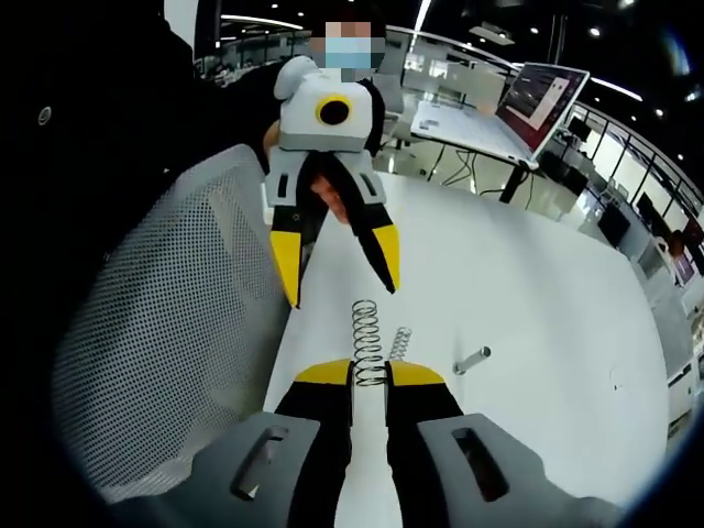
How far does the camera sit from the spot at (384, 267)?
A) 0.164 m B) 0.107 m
A
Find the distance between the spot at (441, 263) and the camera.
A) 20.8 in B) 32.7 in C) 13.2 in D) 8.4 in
C
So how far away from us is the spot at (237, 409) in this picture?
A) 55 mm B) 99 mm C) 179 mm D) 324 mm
C
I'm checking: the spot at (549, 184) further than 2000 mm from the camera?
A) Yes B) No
A
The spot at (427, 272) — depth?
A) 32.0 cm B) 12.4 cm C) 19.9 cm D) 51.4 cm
A
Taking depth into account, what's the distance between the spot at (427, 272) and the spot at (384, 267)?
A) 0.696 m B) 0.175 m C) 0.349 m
B
